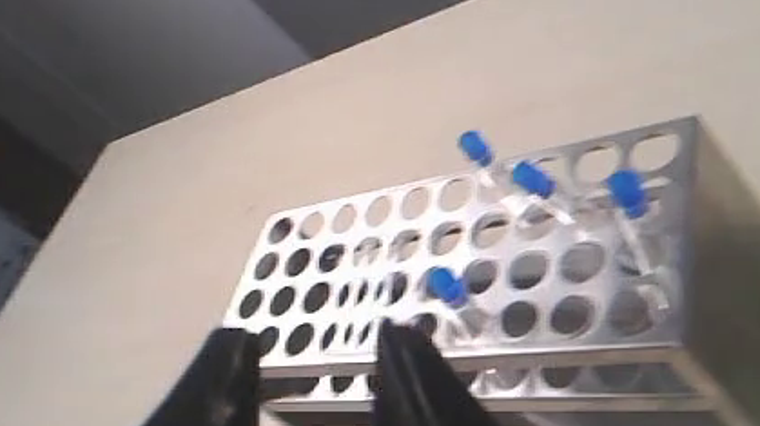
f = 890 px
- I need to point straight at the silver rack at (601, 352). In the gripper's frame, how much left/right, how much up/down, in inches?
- The gripper should go 4.2 in right and 4.5 in down.
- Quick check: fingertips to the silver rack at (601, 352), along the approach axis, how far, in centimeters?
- 18.5 cm in the pointing direction.
